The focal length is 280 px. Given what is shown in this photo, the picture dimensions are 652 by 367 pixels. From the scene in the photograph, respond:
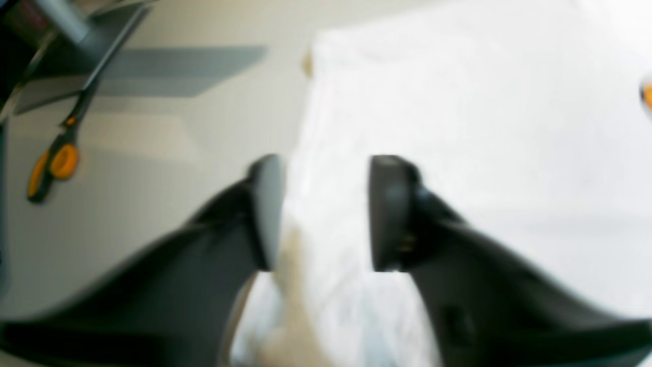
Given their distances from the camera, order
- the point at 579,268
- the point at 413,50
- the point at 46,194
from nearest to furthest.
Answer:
the point at 579,268 → the point at 413,50 → the point at 46,194

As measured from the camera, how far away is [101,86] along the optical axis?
1.468 ft

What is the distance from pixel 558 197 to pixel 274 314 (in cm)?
18.3

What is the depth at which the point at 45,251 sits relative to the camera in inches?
12.20

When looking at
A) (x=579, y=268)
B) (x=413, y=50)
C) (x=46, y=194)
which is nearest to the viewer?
(x=579, y=268)

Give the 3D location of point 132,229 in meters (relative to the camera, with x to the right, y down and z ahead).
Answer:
(-0.197, 0.043, 0.272)

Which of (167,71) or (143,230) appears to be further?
(167,71)

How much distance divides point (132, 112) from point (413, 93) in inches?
14.71

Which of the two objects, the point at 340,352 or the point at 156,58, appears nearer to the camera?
the point at 340,352

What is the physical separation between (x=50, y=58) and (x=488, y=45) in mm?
807

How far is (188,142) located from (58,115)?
341 mm

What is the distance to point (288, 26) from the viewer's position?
325 millimetres

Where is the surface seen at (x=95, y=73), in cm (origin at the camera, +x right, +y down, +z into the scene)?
(-39.6, -18.9, 45.8)

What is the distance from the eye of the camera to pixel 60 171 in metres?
0.35

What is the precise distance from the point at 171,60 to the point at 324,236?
0.37 meters

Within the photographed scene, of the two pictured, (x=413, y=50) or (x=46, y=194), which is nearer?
(x=413, y=50)

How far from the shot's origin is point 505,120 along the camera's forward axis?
7.23 inches

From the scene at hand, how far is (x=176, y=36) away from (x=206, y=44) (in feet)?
0.28

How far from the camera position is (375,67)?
9.75 inches

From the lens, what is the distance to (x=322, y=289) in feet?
0.58

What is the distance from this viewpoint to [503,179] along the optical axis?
167mm

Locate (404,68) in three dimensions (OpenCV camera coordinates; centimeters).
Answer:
(6.2, -10.1, 23.5)

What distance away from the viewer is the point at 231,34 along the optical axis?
36.7 centimetres
